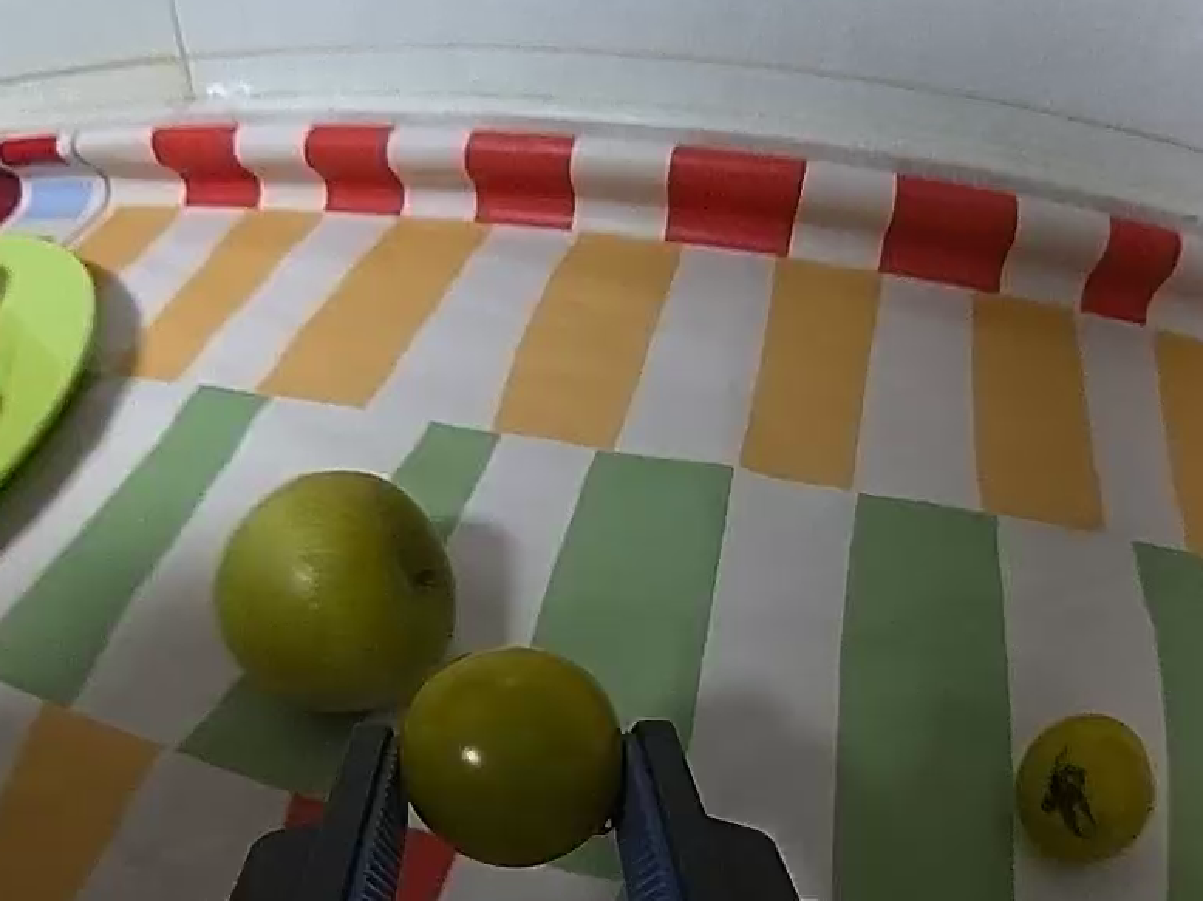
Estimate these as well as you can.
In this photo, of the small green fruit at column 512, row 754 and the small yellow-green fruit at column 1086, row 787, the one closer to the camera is the small green fruit.
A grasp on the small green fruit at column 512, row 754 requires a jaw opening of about 3 cm.
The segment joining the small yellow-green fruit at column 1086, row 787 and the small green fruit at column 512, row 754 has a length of 11 cm.
